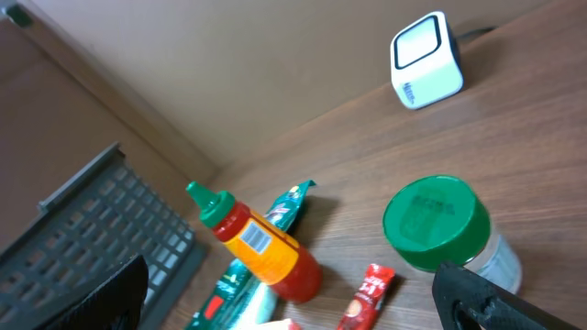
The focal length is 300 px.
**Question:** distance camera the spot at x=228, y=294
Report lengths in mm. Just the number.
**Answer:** 386

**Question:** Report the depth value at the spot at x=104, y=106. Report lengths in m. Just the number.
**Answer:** 0.971

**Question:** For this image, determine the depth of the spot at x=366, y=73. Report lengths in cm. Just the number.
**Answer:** 64.1

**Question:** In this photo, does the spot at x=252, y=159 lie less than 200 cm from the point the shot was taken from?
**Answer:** yes

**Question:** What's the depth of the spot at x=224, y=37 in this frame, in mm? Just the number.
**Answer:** 718

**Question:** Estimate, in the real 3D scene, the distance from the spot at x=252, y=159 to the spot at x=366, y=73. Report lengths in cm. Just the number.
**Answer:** 43.3

